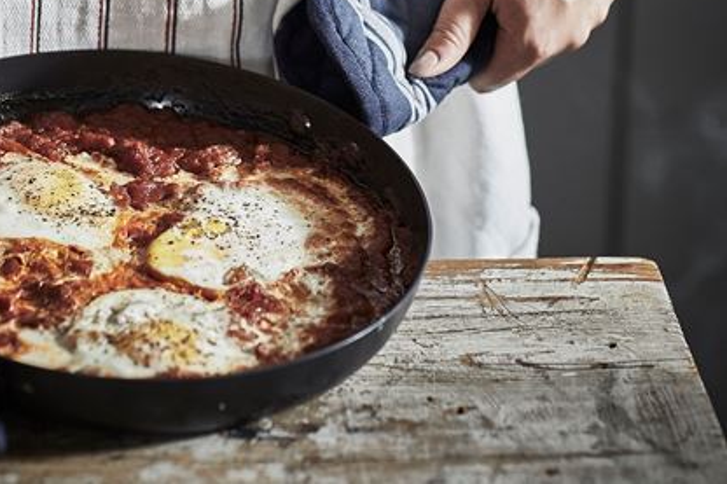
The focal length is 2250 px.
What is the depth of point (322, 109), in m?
1.175
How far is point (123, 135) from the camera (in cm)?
117.8
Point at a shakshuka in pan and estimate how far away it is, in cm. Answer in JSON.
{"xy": [138, 247], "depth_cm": 108.1}
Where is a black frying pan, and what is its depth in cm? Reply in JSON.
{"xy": [194, 98], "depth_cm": 121.6}
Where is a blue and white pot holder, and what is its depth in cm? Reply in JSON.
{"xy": [383, 11], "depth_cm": 123.9}
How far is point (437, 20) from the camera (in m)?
1.240
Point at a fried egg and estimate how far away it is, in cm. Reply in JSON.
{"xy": [154, 336], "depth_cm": 100.4}
